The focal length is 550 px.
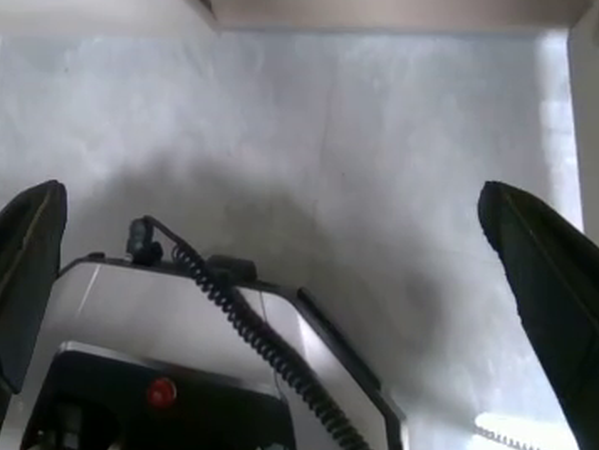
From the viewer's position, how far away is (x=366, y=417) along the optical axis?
1.661ft

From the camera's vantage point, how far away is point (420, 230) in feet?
2.345

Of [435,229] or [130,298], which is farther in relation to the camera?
[435,229]

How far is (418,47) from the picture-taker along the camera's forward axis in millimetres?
715

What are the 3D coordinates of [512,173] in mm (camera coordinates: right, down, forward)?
(254, -63, 694)

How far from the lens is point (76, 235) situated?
0.810m

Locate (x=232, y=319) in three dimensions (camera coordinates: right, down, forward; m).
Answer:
(-0.064, 0.087, 0.508)

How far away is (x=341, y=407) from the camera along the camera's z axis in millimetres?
505

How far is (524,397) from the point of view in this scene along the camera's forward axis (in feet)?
2.274

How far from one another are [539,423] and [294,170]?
1.405ft

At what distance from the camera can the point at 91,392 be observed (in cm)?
56.0

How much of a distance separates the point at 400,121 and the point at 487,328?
27.7cm

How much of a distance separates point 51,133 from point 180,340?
0.470m

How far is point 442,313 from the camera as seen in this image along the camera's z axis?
2.329 feet

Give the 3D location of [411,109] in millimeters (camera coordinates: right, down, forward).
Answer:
(140, -148, 716)

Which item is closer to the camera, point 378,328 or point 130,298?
point 130,298

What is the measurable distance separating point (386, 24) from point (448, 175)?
223mm

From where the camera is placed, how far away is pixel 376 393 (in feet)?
1.706

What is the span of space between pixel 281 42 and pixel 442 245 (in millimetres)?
345
